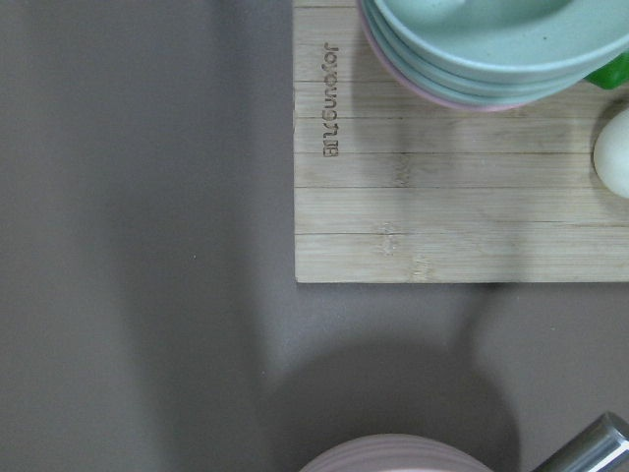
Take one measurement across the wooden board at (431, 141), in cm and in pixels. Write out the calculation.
Real span ~ 19.4 cm
Edge pixels: (294, 141), (594, 141)
Span in the image = 594 - 294 = 300 px
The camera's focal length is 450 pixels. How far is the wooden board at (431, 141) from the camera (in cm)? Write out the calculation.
Depth = focal length * real span / span in the image = 450 * 19.4 / 300 = 29.1 cm
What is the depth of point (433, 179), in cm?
29.6
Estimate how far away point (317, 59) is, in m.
0.286
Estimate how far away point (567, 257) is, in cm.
30.4
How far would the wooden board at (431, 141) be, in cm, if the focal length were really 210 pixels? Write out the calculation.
Depth = focal length * real span / span in the image = 210 * 19.4 / 300 = 13.6 cm
